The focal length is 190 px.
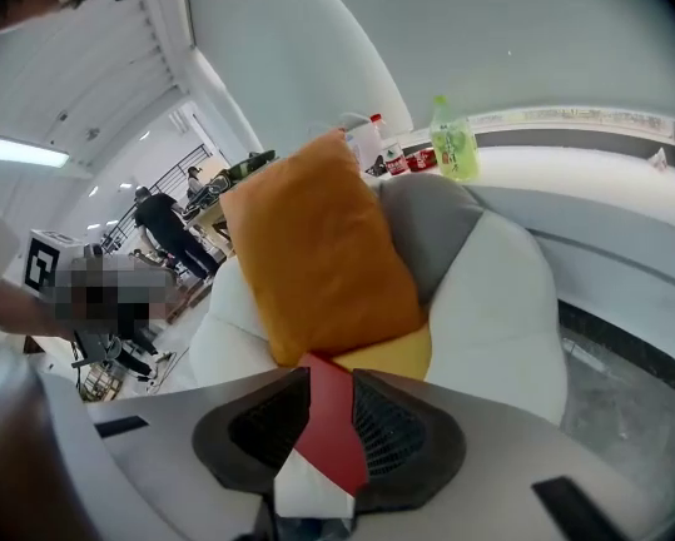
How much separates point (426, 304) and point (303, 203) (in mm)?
341

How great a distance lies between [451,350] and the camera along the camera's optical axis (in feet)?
0.92

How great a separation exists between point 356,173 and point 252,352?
492 millimetres

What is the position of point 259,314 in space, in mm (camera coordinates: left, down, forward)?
(188, 107, 426)

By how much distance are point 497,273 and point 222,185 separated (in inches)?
58.88

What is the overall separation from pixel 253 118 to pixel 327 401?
226.1 centimetres

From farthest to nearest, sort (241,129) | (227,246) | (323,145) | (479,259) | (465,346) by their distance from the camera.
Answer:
1. (241,129)
2. (227,246)
3. (323,145)
4. (479,259)
5. (465,346)

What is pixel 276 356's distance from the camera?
42.6 cm

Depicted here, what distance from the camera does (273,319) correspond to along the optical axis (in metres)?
0.41

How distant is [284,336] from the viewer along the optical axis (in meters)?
0.40

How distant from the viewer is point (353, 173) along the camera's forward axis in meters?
0.38

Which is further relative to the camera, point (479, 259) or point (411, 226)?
point (411, 226)

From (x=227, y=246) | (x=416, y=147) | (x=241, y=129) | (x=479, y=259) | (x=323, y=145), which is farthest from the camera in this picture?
(x=241, y=129)

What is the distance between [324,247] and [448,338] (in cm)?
28.6

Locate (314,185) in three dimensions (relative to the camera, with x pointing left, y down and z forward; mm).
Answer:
(45, -174, 368)

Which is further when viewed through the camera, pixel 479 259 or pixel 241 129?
pixel 241 129

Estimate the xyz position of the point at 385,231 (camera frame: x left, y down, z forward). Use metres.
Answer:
(-0.097, -0.081, 0.377)

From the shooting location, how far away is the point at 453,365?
259mm

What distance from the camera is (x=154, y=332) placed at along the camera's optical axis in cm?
262.4

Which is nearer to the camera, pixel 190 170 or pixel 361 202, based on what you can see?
pixel 361 202

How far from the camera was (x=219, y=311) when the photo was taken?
49.3 cm

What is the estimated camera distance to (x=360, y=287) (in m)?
0.37

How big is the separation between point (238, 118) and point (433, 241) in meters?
2.38
